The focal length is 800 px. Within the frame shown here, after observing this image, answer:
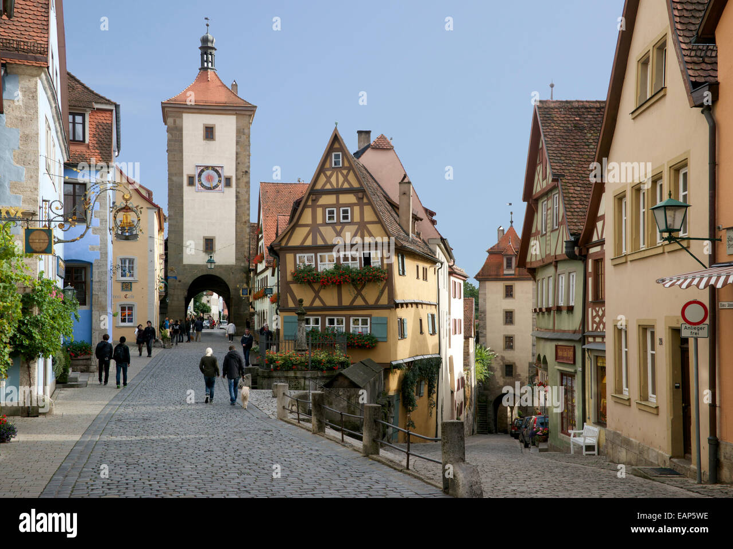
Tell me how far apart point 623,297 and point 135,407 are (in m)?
11.6

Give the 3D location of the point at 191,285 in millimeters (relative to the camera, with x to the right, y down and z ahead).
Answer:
(-13738, 899, 62701)

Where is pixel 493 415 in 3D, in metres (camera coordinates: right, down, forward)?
(8.97, 9.96, 56.78)

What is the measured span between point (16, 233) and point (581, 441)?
13607 mm

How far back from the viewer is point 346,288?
98.5ft

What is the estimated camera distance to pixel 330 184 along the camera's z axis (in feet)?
98.8

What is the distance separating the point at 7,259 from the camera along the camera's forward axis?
44.1ft

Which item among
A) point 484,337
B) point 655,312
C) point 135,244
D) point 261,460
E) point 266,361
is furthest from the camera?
point 484,337

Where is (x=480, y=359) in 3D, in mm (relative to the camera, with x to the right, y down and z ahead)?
(7569, 5644, 53246)

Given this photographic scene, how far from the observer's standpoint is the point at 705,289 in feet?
37.7

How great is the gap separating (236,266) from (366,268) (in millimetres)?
28562

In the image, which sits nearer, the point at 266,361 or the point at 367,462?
the point at 367,462

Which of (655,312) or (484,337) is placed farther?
(484,337)

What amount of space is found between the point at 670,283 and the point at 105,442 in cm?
945

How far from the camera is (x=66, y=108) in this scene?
24155mm

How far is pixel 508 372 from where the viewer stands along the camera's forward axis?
55.5 m

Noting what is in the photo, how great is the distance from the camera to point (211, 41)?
61020 millimetres

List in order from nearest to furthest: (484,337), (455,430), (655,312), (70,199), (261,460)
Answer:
(455,430) → (261,460) → (655,312) → (70,199) → (484,337)

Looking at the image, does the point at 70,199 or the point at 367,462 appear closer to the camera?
the point at 367,462

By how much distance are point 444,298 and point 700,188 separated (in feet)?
97.8

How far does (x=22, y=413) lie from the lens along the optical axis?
1696 cm

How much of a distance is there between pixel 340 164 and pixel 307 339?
6725 millimetres
